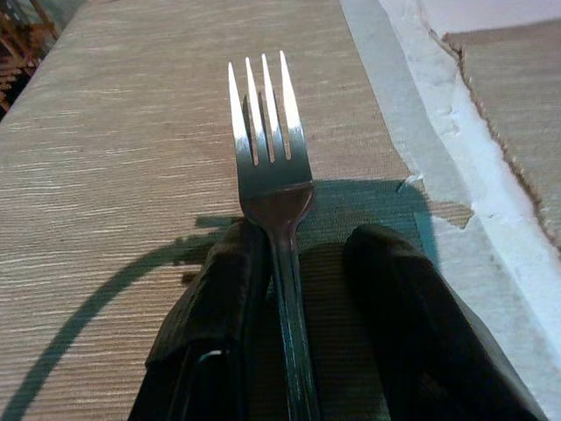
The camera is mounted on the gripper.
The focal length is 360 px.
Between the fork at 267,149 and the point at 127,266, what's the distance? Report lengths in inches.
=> 2.4 inches
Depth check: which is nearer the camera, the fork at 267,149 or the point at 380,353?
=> the point at 380,353
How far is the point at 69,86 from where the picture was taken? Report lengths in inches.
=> 7.1 inches
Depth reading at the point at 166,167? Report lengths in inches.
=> 5.3 inches
